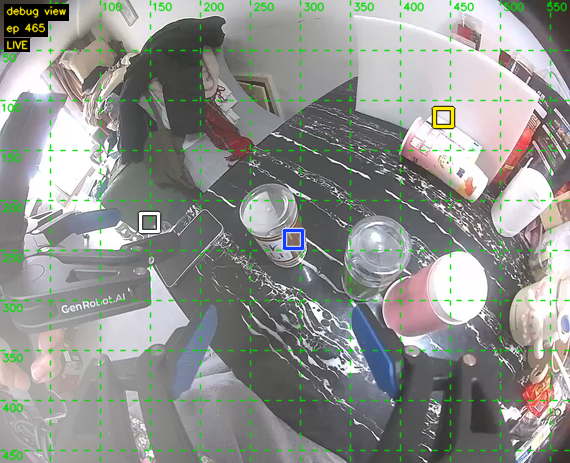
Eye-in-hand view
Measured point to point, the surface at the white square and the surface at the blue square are 45.1 inches apart.
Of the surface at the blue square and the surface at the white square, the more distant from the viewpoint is the surface at the white square.
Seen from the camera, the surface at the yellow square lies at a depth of 11.4 inches.
